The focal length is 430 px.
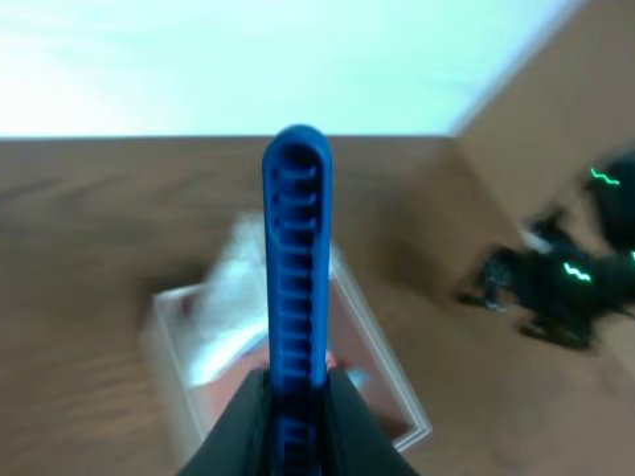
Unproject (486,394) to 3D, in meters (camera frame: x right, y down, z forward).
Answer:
(0.226, 0.211, 0.592)

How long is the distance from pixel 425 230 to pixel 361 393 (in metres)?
0.365

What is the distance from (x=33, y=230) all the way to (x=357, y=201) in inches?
17.87

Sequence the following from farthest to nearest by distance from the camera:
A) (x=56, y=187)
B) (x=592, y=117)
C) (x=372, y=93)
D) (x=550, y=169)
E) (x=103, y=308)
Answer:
(x=550, y=169)
(x=592, y=117)
(x=372, y=93)
(x=56, y=187)
(x=103, y=308)

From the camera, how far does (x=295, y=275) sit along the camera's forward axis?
73mm

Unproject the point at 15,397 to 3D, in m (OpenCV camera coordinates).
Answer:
(-0.250, 0.132, 0.334)

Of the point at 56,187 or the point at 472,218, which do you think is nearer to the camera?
the point at 56,187

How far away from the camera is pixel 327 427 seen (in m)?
0.070

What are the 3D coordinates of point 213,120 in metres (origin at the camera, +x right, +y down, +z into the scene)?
(-0.148, -0.166, 0.601)

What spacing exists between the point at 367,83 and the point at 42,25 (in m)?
0.459

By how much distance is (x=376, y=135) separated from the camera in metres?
0.842

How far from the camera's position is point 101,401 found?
364 mm

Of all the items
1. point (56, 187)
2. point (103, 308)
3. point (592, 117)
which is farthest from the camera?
point (592, 117)

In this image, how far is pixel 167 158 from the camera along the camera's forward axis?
557mm

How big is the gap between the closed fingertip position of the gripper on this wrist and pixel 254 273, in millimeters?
192

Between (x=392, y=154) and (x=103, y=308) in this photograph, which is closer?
(x=103, y=308)

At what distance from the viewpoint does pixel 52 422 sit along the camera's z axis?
33.8 centimetres

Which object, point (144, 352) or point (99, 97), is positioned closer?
point (144, 352)

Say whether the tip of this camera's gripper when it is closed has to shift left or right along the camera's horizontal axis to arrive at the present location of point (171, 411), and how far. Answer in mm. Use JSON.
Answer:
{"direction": "left", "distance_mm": 123}

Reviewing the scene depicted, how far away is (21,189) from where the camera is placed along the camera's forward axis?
1.430ft

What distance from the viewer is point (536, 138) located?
2.795ft

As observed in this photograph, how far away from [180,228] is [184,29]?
22.2 cm

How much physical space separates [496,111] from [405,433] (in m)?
0.728

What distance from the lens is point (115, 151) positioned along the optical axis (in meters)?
0.523

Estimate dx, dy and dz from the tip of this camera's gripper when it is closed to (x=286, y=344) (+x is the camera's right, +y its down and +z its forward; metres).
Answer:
(0.002, -0.014, -0.015)

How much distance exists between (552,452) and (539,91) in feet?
2.045

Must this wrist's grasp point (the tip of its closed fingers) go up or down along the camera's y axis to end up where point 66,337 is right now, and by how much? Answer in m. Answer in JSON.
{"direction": "down", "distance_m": 0.058}
